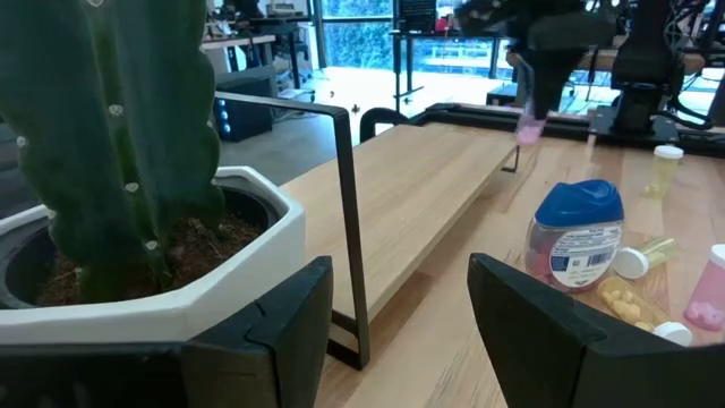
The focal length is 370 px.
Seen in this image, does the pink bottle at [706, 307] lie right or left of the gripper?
right
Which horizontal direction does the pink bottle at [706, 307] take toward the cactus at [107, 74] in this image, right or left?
left
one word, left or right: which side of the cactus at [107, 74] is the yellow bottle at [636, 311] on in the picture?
right
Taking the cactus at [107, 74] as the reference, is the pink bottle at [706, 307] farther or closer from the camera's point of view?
farther
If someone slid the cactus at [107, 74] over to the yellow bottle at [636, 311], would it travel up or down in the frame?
down
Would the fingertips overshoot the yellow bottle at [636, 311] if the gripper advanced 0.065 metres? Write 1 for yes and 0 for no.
0
